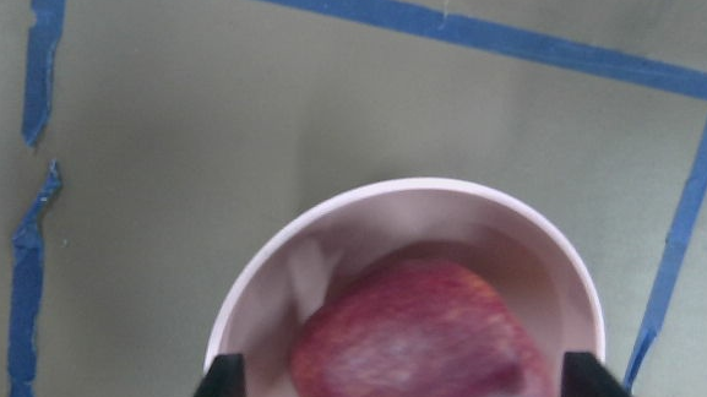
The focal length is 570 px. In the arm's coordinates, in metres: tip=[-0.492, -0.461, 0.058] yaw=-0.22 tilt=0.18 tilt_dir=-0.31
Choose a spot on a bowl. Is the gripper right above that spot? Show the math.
Bowl: pixel (471, 224)
Spot straight below the gripper: (396, 363)
Gap right in the picture ≈ 0.031 m
Gap up in the picture ≈ 0.034 m
Picture right, in the arm's axes = (cos(yaw), sin(yaw)) = (cos(-0.22), sin(-0.22)) = (0.976, -0.218)
Picture up, in the arm's axes = (-sin(yaw), cos(yaw)) = (0.218, 0.976)
Move = gap right × picture right + gap up × picture up = 0.031 × (0.976, -0.218) + 0.034 × (0.218, 0.976) = (0.038, 0.026) m
Goal = tip + move = (-0.492, -0.461) + (0.038, 0.026) = (-0.454, -0.435) m
Length of the move = √(0.038² + 0.026²) = 0.046 m
Lined up (within 0.02 m)? 0.046 ≥ 0.02, so no
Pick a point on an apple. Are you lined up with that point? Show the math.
Apple: pixel (425, 387)
Spot straight below the gripper: (396, 363)
Gap right in the picture ≈ 0.009 m
Gap up in the picture ≈ -0.007 m
Picture right, in the arm's axes = (cos(yaw), sin(yaw)) = (cos(-0.22), sin(-0.22)) = (0.976, -0.218)
Picture up, in the arm's axes = (-sin(yaw), cos(yaw)) = (0.218, 0.976)
Move = gap right × picture right + gap up × picture up = 0.009 × (0.976, -0.218) + (-0.007) × (0.218, 0.976) = (0.007, -0.009) m
Goal = tip + move = (-0.492, -0.461) + (0.007, -0.009) = (-0.485, -0.470) m
Length of the move = √(0.007² + (-0.009)²) = 0.011 m
Lined up (within 0.02 m)? 0.011 < 0.02, so yes
